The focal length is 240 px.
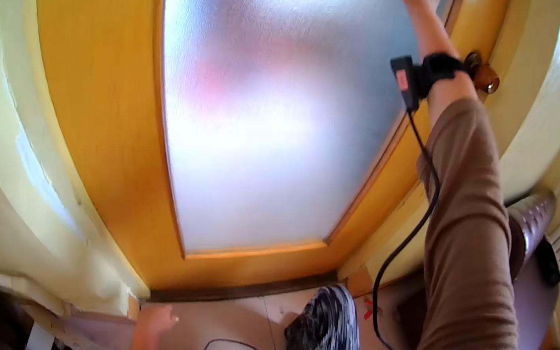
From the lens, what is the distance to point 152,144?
327 mm

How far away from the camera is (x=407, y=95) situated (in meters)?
0.26

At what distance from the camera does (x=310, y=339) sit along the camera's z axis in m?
0.46

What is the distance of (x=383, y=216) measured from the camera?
2.474 ft

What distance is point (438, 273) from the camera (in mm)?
183

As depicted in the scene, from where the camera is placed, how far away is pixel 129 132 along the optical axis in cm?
30.5

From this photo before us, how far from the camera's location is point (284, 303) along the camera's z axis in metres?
0.90

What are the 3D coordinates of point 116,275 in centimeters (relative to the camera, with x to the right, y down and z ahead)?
(-45.6, 28.3, 52.7)

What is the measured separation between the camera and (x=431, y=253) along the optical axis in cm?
20.0

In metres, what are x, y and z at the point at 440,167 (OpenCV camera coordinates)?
(0.168, -0.009, 0.213)

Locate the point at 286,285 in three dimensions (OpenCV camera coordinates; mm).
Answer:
(30, 446, 912)

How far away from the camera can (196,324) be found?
2.220 ft
